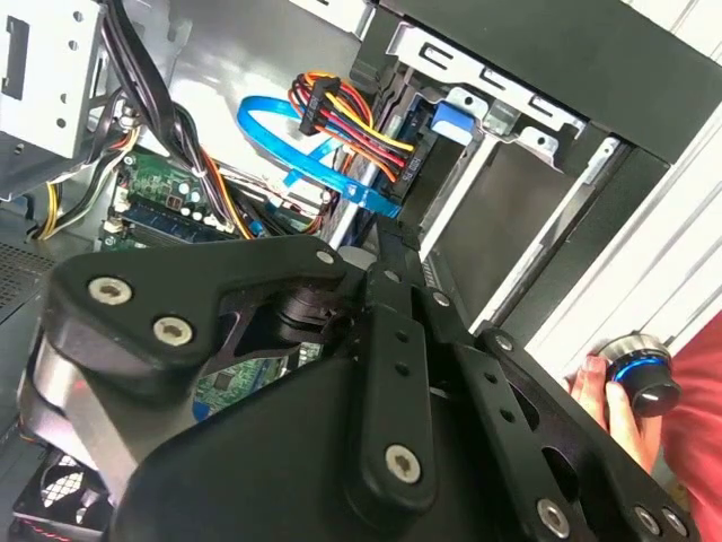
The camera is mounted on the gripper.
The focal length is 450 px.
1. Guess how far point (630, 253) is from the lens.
Approx. 0.395m
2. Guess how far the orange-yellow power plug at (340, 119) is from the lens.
Approx. 0.188m
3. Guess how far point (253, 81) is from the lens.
Approx. 0.319m
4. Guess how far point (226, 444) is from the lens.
Approx. 0.061m
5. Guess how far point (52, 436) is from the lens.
Approx. 0.071m
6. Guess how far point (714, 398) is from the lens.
Approx. 0.546m
